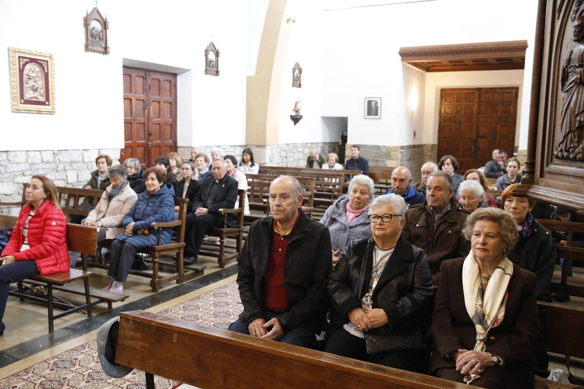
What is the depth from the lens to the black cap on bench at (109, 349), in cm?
196.7
